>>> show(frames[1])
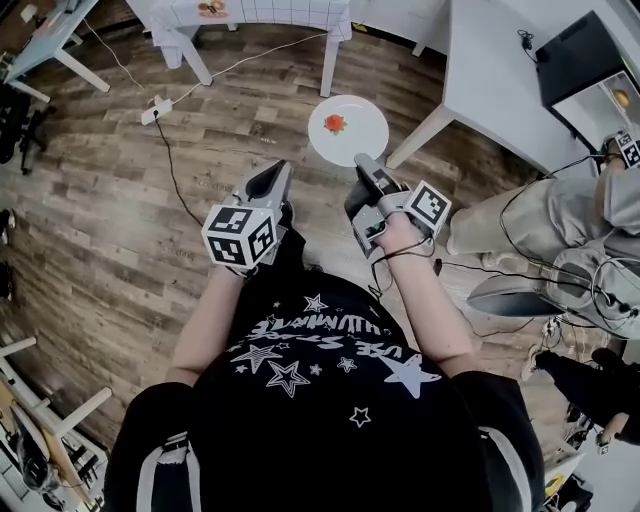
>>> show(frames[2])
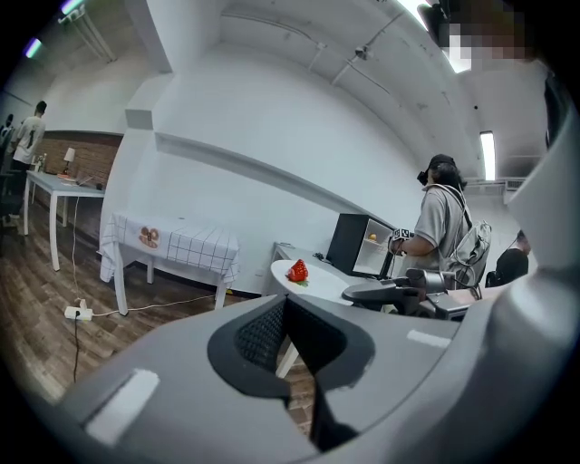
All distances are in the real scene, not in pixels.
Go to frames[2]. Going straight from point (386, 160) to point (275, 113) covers 1.73 m.
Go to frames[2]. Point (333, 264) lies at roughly 1.14 m from the camera.
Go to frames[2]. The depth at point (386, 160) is 1.71 m.
